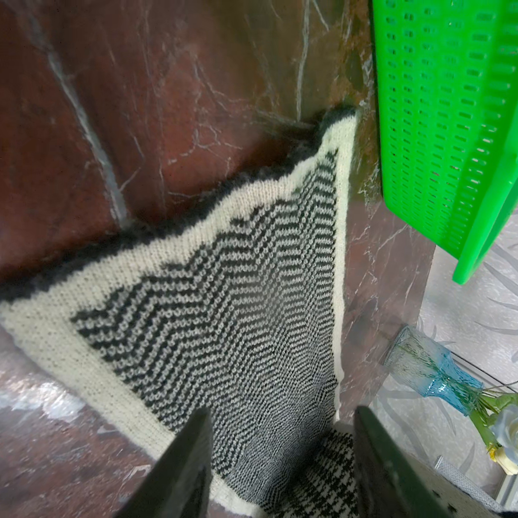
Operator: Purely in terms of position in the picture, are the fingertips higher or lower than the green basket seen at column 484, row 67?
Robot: Lower
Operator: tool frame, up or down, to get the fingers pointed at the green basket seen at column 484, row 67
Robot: Up
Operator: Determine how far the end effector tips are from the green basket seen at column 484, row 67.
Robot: Roughly 16.0 cm
